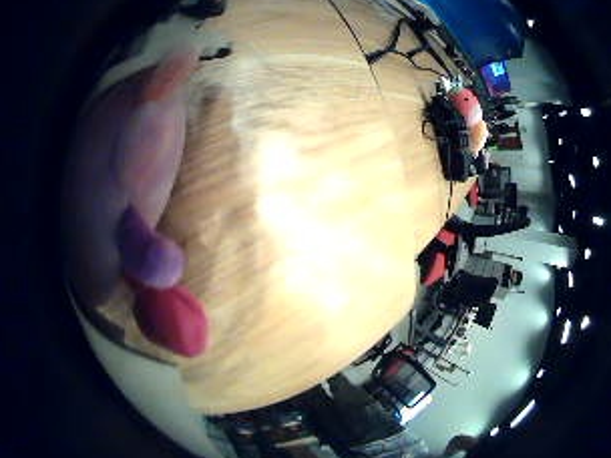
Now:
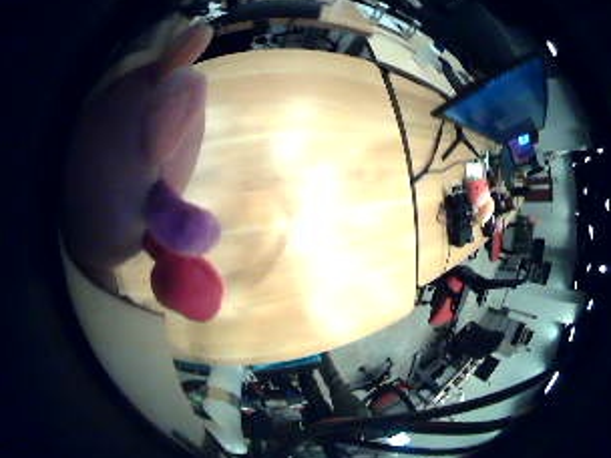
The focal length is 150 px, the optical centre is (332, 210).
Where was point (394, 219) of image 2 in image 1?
[323, 94]
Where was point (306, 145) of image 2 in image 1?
out of view
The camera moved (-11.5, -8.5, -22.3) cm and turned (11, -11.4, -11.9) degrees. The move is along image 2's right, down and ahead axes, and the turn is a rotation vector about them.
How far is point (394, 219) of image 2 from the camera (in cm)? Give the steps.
Same point in image 1: (323, 94)
Lens distortion: too large to triangulate
Depth ~ 32.9 cm
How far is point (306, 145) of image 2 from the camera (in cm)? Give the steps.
Same point in image 1: out of view, so can't triangulate
Depth ~ 26.7 cm
